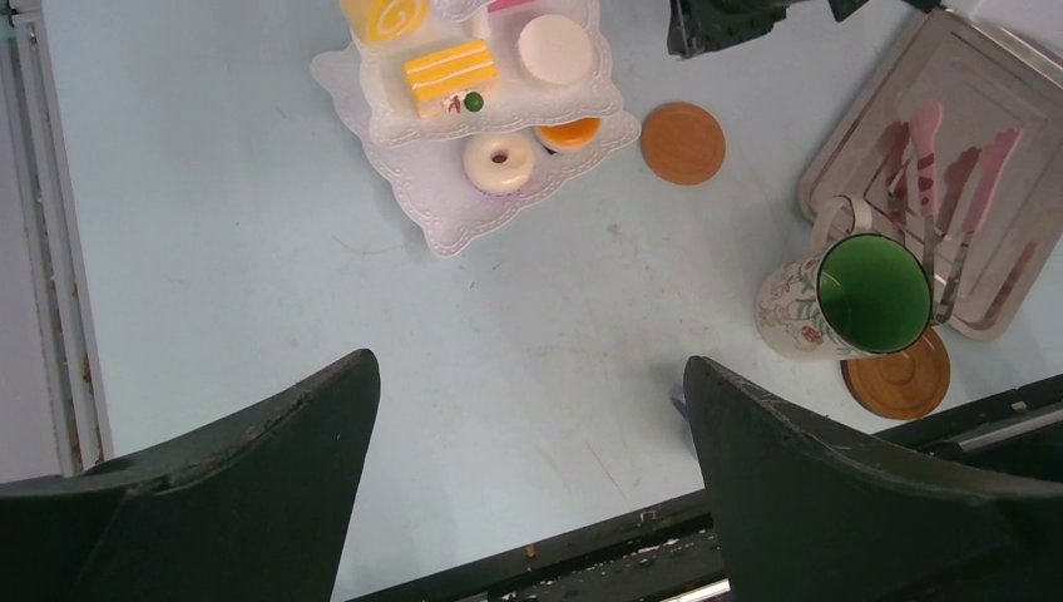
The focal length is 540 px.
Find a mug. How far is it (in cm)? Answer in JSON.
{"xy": [846, 301], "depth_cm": 53.2}
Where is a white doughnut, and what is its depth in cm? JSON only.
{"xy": [499, 153], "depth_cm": 52.1}
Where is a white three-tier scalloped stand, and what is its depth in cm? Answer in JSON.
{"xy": [411, 159], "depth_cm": 52.7}
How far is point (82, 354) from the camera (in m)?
0.502
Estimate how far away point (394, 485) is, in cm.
49.1
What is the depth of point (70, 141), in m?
0.519
